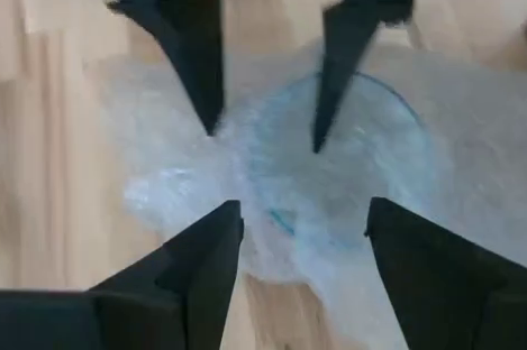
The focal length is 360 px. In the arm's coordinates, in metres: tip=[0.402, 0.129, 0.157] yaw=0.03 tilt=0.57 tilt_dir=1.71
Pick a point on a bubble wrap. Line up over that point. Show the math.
Bubble wrap: pixel (462, 140)
Going straight down, the gripper lands at: (299, 220)
Error right in the picture ≈ 0.119 m
Error up in the picture ≈ 0.056 m
Picture right, in the arm's axes = (cos(yaw), sin(yaw)) = (cos(0.03), sin(0.03)) = (1.000, 0.030)
Picture up, in the arm's axes = (-sin(yaw), cos(yaw)) = (-0.030, 1.000)
Move = error right × picture right + error up × picture up = 0.119 × (1.000, 0.030) + 0.056 × (-0.030, 1.000) = (0.117, 0.060) m
New position = tip + move = (0.402, 0.129) + (0.117, 0.060) = (0.519, 0.189) m
Distance to move = √(0.117² + 0.060²) = 0.131 m
Lined up already (within 0.02 m)? 0.131 ≥ 0.02, so no
